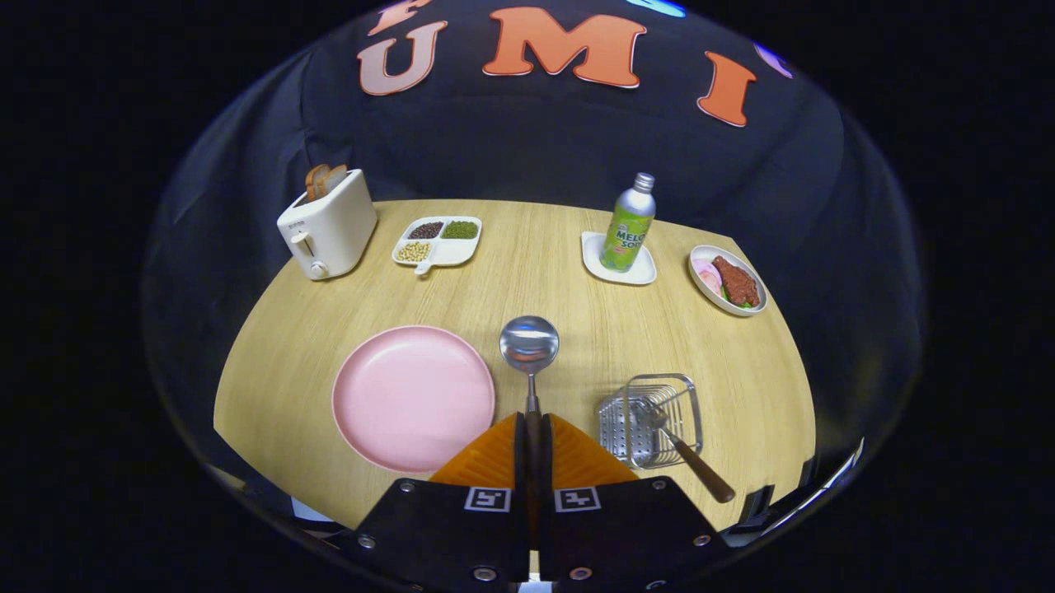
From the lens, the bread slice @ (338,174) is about 34.8 centimeters away.
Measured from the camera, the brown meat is 41.4 centimeters away.
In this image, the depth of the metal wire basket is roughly 25.0 centimeters.
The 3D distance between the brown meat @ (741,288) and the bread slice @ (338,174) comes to 81.9 centimeters.
